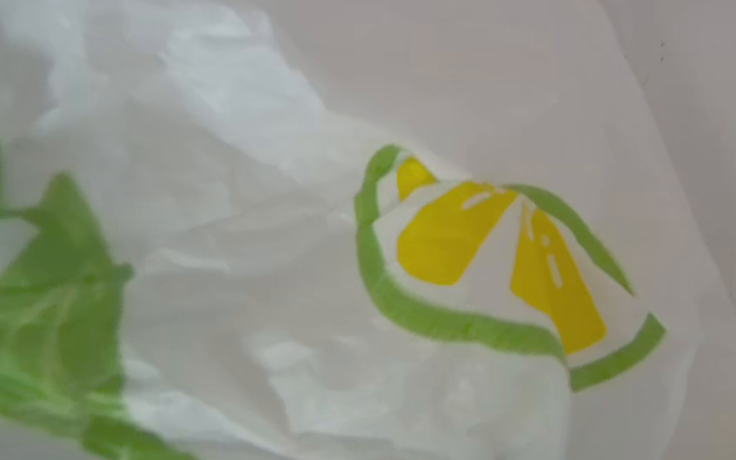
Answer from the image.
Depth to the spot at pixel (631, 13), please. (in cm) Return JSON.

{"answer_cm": 26.8}

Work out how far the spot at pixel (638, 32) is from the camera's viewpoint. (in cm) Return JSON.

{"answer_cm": 26.7}

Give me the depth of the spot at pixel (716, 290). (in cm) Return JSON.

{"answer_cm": 24.9}

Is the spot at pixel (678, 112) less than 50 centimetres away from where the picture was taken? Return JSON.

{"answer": true}

